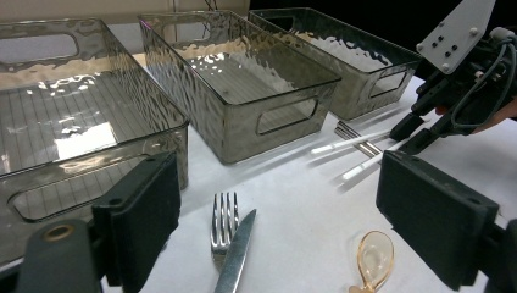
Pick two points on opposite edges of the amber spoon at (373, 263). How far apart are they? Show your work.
Actual size: about 3.1 cm
Endpoints: (357, 260), (392, 268)
Apparent size = sqrt((392 - 357)^2 + (268 - 260)^2) = 36 px
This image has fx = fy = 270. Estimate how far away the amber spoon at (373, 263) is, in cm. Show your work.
Distance from the camera = focal length * actual size / apparent size = 270 * 3.1 / 36 = 23.2 cm
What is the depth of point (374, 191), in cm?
28.2
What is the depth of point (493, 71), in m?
0.253
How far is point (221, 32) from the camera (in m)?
0.464
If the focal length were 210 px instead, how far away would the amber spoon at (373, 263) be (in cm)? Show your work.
Distance from the camera = focal length * actual size / apparent size = 210 * 3.1 / 36 = 18.1 cm
